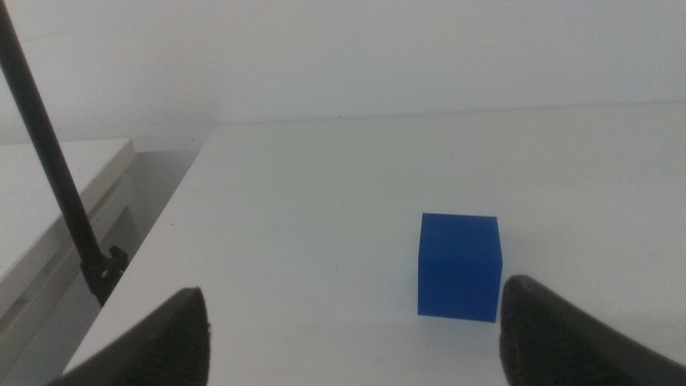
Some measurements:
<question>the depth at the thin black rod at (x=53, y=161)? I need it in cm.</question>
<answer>41 centimetres</answer>
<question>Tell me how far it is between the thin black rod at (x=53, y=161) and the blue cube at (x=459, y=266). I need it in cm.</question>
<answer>34 centimetres</answer>
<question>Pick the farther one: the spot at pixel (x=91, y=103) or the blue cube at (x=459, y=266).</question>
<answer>the spot at pixel (x=91, y=103)</answer>
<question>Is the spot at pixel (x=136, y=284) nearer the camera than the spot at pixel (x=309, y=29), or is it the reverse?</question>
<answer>the spot at pixel (x=136, y=284)</answer>
